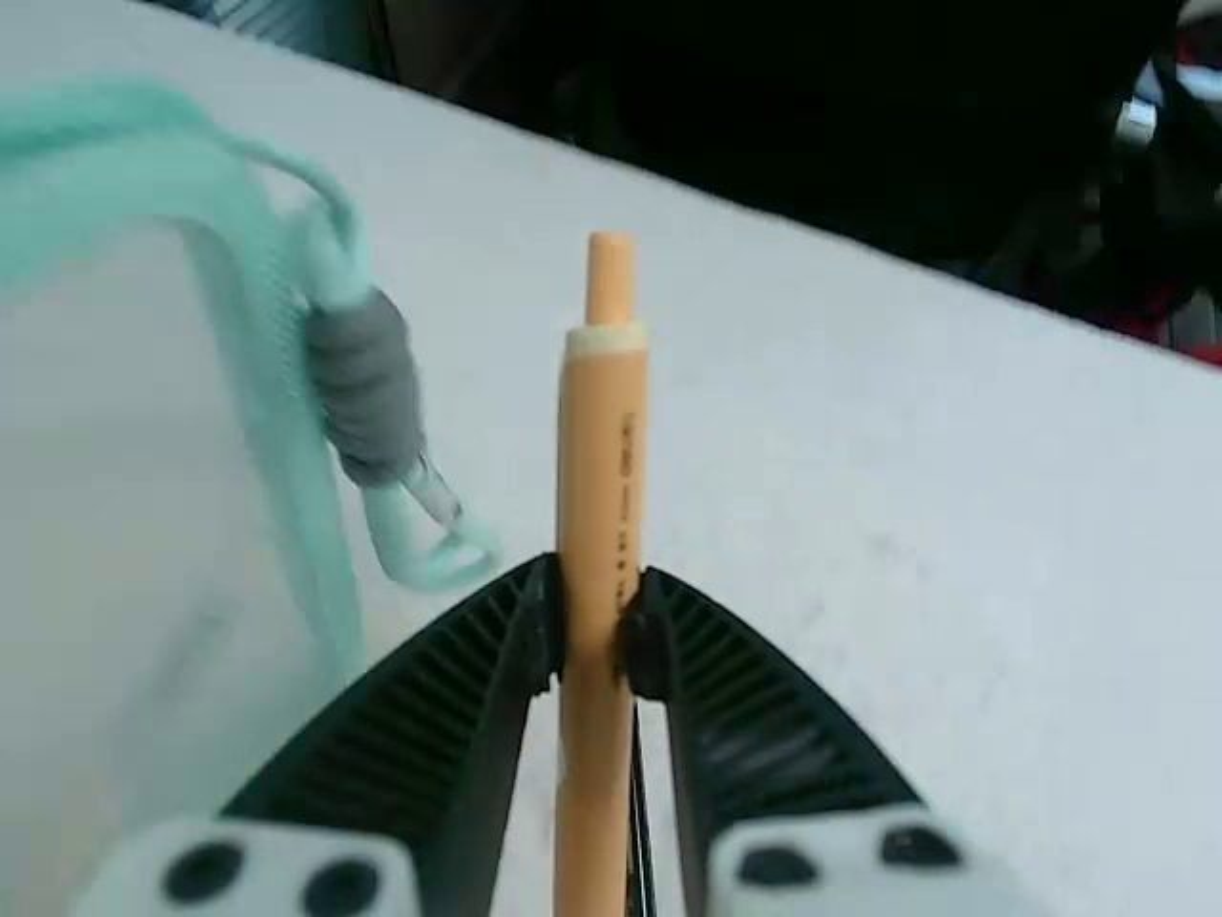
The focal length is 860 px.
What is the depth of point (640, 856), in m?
0.268
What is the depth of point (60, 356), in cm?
33.8
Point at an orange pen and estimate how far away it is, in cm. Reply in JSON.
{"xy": [602, 497], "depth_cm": 12.9}
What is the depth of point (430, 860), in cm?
7.8
